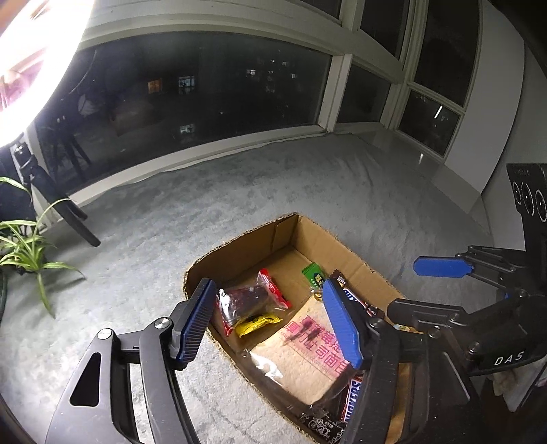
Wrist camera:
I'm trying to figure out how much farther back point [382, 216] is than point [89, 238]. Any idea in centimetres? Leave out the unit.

15.9

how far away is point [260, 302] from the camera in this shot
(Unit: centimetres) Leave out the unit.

20.7

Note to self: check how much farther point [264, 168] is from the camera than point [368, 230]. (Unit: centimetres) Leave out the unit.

10.3

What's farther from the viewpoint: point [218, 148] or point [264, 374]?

point [218, 148]

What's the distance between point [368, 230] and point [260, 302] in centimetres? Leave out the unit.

25.6

